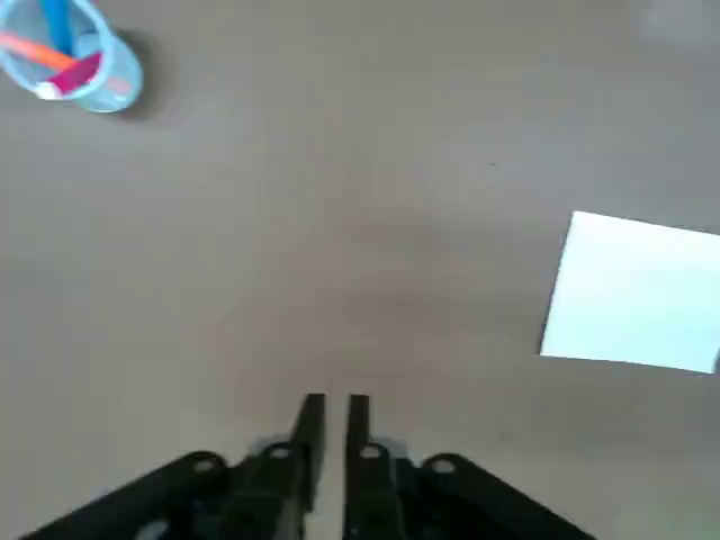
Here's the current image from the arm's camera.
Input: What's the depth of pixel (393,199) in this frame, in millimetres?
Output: 548 millimetres
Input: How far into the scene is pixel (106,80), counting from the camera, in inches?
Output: 15.9 inches
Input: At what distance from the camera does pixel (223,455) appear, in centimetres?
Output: 58.3 centimetres
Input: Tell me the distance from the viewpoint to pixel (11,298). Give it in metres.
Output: 0.495 metres
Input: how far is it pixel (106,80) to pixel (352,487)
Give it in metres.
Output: 0.452 metres
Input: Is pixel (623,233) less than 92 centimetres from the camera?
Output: yes
